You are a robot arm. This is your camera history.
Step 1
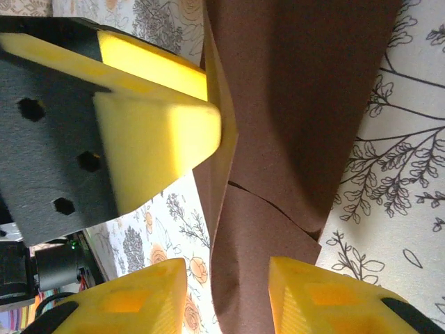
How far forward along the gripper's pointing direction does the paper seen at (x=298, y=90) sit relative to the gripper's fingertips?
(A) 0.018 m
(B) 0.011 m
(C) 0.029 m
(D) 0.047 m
(C) 0.029 m

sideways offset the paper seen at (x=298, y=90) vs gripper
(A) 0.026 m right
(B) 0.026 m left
(A) 0.026 m right

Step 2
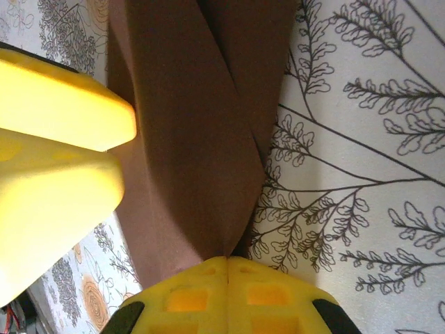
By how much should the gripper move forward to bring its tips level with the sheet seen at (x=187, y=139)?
0.019 m

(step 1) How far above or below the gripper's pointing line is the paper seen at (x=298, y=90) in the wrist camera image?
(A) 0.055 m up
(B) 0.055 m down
(A) 0.055 m up

